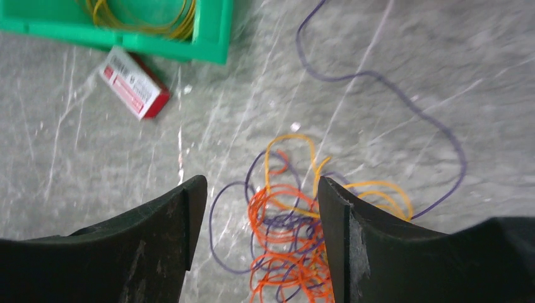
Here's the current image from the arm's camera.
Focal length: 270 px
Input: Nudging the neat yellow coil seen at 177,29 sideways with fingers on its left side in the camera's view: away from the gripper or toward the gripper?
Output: toward the gripper
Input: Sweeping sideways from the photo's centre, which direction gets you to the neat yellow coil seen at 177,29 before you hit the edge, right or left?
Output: left
